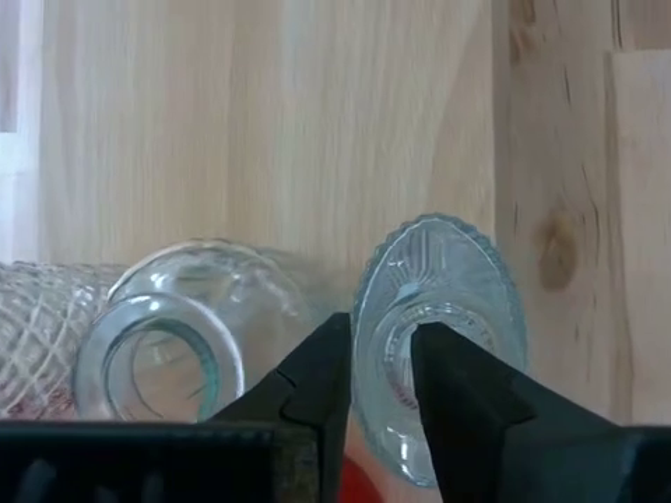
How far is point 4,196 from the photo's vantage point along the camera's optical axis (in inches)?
10.06

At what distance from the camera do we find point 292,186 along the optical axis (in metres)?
0.187

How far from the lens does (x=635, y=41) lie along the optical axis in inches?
8.43

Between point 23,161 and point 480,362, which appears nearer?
point 480,362

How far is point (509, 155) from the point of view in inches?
8.65

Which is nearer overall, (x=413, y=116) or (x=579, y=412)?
(x=579, y=412)

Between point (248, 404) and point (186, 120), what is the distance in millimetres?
161

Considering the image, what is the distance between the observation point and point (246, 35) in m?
0.193

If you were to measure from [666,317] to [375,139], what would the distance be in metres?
0.160

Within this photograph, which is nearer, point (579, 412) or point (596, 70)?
point (579, 412)

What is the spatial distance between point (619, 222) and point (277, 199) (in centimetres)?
16.1

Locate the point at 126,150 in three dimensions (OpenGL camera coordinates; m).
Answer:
(-0.091, 0.044, -0.198)

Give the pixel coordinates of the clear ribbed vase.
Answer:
(456, 302)

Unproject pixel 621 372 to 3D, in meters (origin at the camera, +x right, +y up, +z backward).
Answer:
(0.135, -0.057, -0.208)

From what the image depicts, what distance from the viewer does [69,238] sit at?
0.200 meters

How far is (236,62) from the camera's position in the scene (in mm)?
193

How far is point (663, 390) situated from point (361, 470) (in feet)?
0.484

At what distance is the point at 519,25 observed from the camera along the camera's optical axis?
222mm
